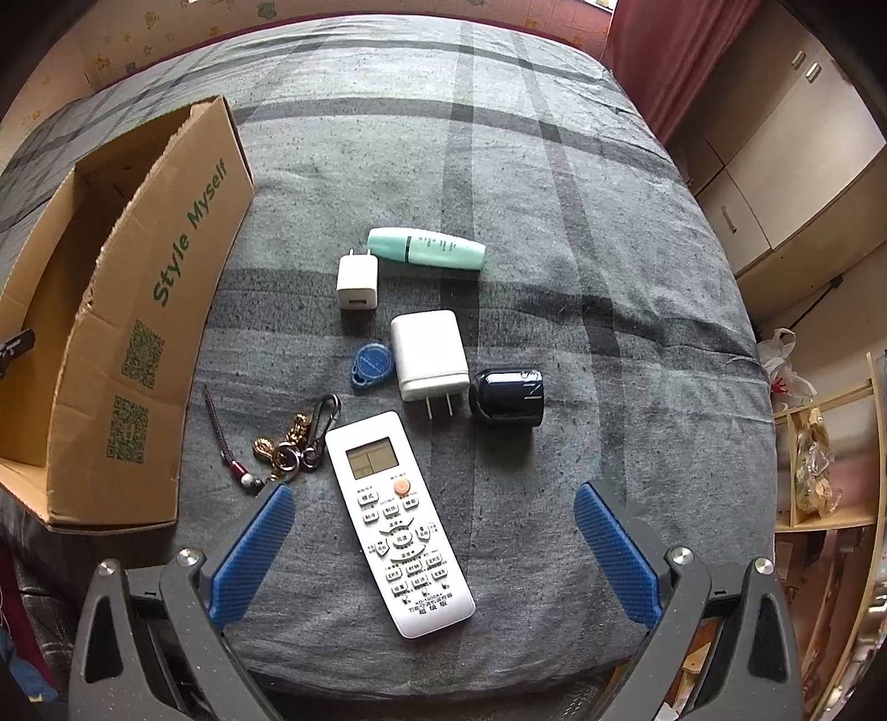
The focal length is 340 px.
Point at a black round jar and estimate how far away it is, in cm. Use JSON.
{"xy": [508, 397], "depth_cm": 19.7}
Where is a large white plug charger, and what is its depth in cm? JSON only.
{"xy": [430, 355], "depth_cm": 20.8}
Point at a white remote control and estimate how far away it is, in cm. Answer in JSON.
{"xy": [402, 524], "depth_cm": 18.2}
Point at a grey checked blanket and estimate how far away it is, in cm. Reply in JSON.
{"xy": [555, 278], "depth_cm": 25.8}
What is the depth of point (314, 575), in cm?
17.6
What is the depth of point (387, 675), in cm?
16.1
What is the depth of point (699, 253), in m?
0.297
